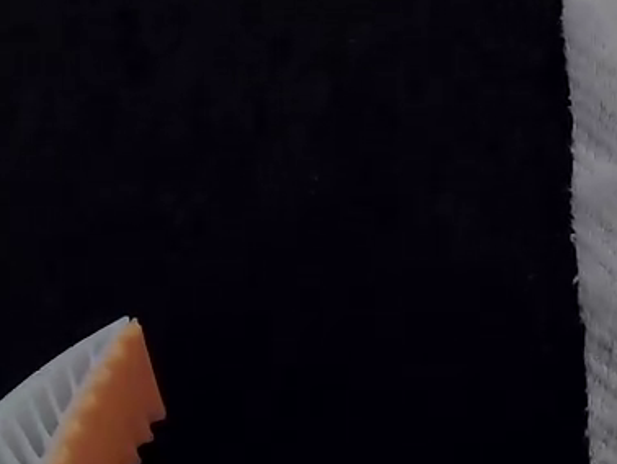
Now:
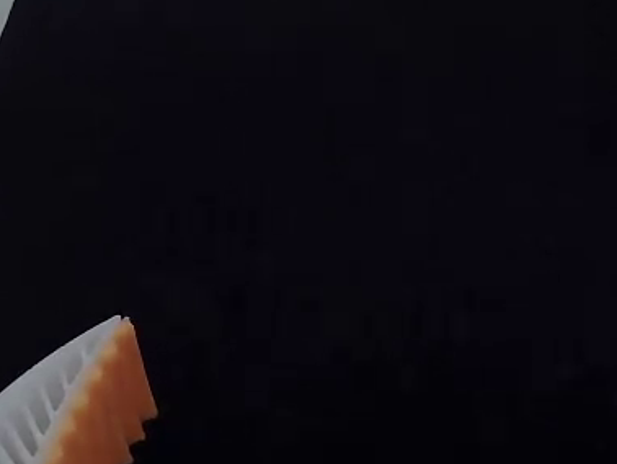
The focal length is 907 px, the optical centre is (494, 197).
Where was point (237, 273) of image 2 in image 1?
out of view
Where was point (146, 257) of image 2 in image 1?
out of view
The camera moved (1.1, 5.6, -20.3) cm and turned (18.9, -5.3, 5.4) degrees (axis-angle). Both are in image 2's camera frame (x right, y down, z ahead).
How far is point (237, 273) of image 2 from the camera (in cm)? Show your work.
Match in image 1: out of view, so can't triangulate
Depth by eye ≈ 28.9 cm
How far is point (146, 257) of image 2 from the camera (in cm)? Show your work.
Match in image 1: out of view, so can't triangulate
Depth by eye ≈ 29.5 cm
